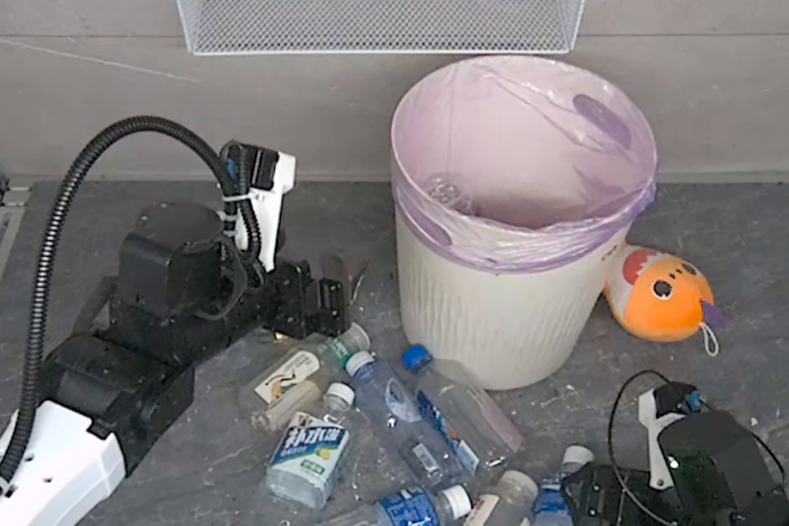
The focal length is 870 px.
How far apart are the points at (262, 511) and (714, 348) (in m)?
0.55
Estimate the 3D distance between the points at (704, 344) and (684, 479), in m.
0.39
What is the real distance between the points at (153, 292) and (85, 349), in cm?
5.7
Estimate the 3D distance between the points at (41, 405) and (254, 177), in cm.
21.6
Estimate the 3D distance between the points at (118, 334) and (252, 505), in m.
0.37
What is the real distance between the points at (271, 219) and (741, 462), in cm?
38.5
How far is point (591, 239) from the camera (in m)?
0.79
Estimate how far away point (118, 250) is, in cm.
54.6
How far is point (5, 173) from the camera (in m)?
1.26
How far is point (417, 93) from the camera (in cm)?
91.3
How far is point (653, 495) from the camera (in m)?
0.74
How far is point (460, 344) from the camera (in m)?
0.95
